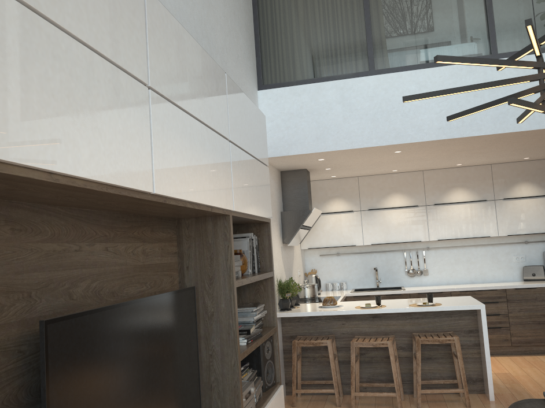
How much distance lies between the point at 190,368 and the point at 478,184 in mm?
5312

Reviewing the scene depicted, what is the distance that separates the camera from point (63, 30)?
1382 millimetres

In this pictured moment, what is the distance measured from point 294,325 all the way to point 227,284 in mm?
2620

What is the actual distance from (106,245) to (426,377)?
383cm

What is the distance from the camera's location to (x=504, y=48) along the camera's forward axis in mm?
4812

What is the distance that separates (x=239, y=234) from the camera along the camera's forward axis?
3.59 meters

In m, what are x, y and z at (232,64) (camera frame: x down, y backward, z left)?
(-1.19, -4.38, 0.34)

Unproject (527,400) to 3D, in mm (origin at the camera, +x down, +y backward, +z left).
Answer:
(1243, -3228, -1612)

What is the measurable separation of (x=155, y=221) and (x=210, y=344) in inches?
28.9

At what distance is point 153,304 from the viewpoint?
7.15 feet

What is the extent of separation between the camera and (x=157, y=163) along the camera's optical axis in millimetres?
1868

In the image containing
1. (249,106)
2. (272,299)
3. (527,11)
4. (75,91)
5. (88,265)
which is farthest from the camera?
(527,11)

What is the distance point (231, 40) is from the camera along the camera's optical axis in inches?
174

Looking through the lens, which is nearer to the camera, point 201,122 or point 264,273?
point 201,122

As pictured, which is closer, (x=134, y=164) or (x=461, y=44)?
(x=134, y=164)

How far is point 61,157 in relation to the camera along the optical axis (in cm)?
130

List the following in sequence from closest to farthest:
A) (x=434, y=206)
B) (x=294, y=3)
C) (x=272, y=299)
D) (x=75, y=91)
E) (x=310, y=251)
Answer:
(x=75, y=91)
(x=272, y=299)
(x=294, y=3)
(x=434, y=206)
(x=310, y=251)

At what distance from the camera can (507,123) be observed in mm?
4712

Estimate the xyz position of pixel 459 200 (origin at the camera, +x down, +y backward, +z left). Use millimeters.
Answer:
(-49, -6731, -2451)

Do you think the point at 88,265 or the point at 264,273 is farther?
the point at 264,273

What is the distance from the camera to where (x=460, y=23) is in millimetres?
4914

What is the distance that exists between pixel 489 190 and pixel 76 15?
6228mm

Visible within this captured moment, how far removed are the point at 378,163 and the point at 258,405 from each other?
359cm
